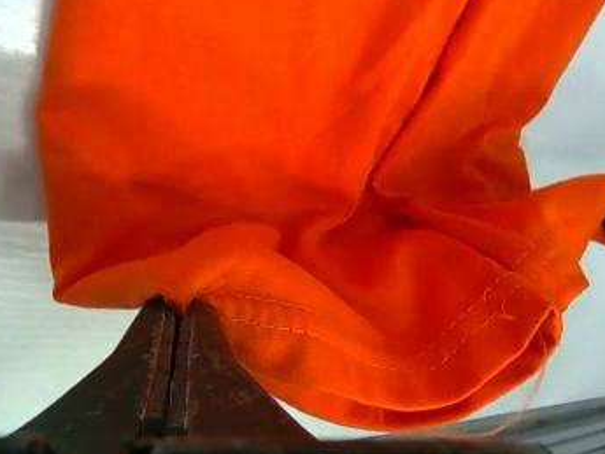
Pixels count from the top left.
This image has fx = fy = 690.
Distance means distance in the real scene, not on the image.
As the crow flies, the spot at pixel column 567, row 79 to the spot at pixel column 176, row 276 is 8 in.
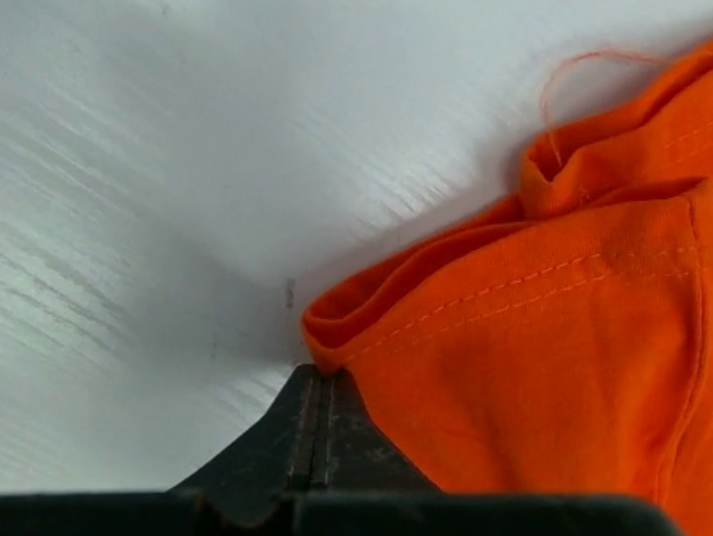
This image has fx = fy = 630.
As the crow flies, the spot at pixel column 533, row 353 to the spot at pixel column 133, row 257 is 4 in.
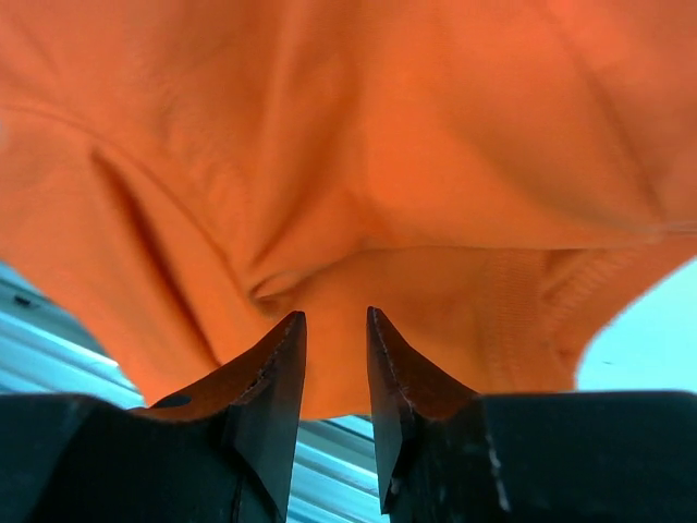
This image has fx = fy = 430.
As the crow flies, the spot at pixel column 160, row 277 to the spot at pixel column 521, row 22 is 7 in.
